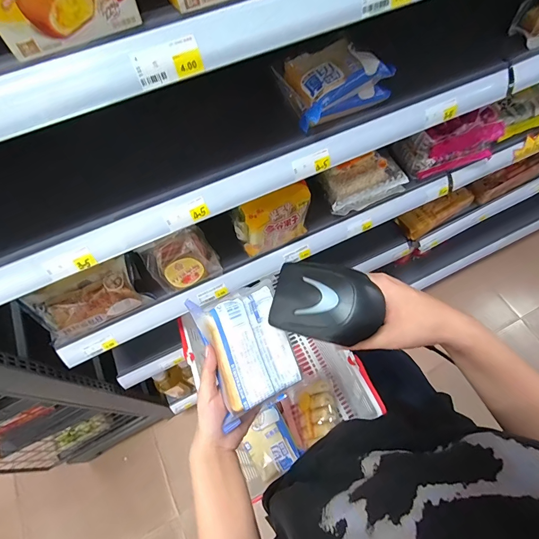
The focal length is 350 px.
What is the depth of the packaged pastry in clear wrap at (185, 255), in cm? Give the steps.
Edges: (150, 274), (211, 247)
Real size ≈ 12.5 cm
Size in the image = √((211 - 150)² + (274 - 247)²) = 67 px
Depth = focal length · real size / size in the image = 350 · 12.5 / 67 = 65.3 cm
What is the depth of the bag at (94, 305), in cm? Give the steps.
Edges: (34, 318), (137, 269)
Real size ≈ 20.3 cm
Size in the image = √((137 - 34)² + (318 - 269)²) = 114 px
Depth = focal length · real size / size in the image = 350 · 20.3 / 114 = 62.3 cm
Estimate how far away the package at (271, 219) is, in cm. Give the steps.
Edges: (234, 230), (311, 198)
Real size ≈ 15.4 cm
Size in the image = √((311 - 234)² + (230 - 198)²) = 83 px
Depth = focal length · real size / size in the image = 350 · 15.4 / 83 = 64.9 cm
